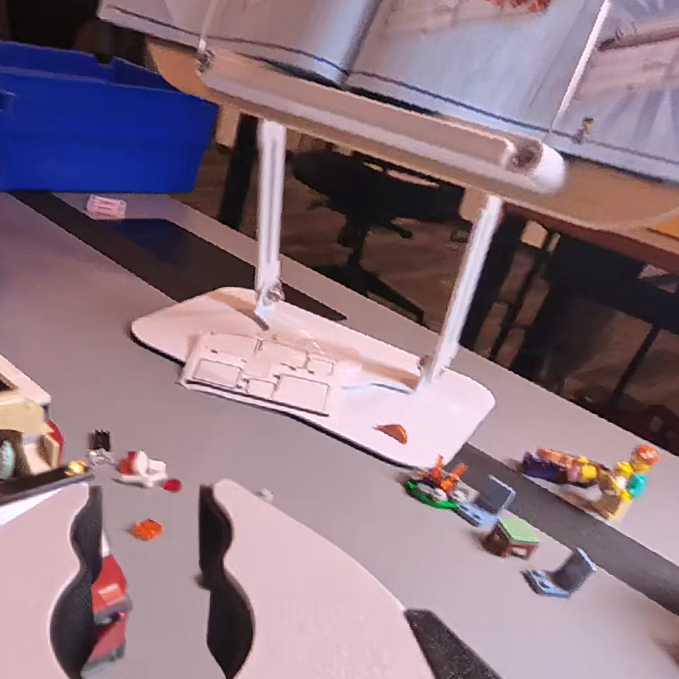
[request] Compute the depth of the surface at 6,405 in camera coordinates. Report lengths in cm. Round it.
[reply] Roughly 22 centimeters
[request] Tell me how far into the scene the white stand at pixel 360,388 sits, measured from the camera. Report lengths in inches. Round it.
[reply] Roughly 19 inches
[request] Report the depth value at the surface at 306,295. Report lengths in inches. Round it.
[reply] Roughly 26 inches
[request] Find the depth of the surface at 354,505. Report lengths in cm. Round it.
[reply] Roughly 37 centimeters
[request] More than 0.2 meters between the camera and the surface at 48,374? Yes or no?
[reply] Yes
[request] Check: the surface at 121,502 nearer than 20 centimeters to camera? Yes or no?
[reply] No
